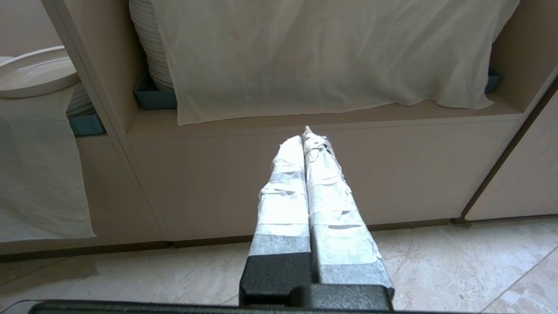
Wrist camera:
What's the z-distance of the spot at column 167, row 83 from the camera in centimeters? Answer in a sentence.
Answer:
It's roughly 57.7 centimeters from the lens.
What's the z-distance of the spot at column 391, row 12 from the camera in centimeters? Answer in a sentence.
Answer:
It's roughly 52.1 centimeters from the lens.
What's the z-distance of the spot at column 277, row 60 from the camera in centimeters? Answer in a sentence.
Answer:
It's roughly 55.6 centimeters from the lens.
